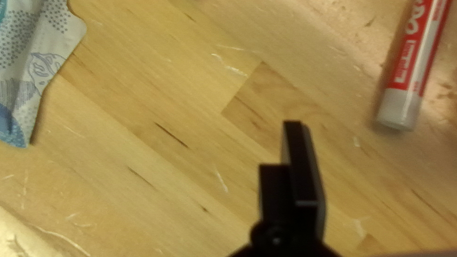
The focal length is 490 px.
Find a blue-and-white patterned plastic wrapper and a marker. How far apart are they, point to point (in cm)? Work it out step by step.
Blue-and-white patterned plastic wrapper: pixel (36, 34), depth ≈ 24.0 cm
Marker: pixel (404, 93), depth ≈ 23.4 cm
Gap across the image ≈ 18.0 cm
Depth gap = 24.0 - 23.4 = 0.6 cm
Straight-line distance = √(gap across the image² + depth gap²) = √(18.0² + 0.6²) = 18.0 cm
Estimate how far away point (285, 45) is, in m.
0.251
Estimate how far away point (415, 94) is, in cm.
23.5
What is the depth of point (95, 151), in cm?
24.8
